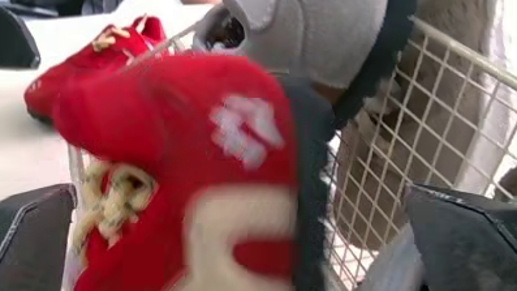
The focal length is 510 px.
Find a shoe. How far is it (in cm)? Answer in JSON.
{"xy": [115, 47], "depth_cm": 47.3}
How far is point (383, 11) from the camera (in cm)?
17.8
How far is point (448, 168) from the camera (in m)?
0.224
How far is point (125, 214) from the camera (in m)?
0.111
